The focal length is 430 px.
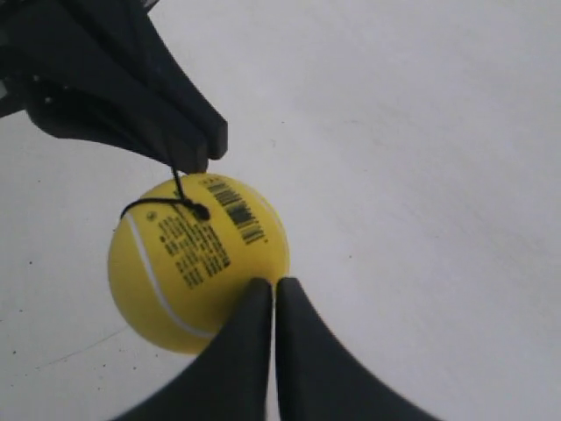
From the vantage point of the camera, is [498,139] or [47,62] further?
[498,139]

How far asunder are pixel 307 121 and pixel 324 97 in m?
0.03

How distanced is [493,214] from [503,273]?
42 millimetres

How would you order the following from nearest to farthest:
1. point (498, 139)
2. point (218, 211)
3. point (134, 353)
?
point (218, 211) < point (134, 353) < point (498, 139)

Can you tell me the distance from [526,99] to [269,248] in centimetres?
31.1

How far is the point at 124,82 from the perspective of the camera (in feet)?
0.42

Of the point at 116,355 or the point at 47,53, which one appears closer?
the point at 47,53

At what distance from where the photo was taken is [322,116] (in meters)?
0.35

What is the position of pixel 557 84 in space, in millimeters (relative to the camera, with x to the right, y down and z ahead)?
(225, -87, 353)

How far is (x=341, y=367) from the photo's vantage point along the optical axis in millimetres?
75

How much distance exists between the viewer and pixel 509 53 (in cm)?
38.5

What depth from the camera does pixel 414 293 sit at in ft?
0.82

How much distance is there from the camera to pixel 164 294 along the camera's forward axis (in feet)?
0.36

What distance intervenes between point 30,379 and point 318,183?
208mm

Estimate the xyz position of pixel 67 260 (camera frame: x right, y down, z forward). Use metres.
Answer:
(-0.138, 0.045, 0.285)

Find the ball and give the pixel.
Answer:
(197, 258)

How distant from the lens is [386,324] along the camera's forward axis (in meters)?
0.24

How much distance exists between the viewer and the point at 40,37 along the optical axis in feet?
0.39

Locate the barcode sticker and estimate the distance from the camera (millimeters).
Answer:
(235, 210), 120 millimeters
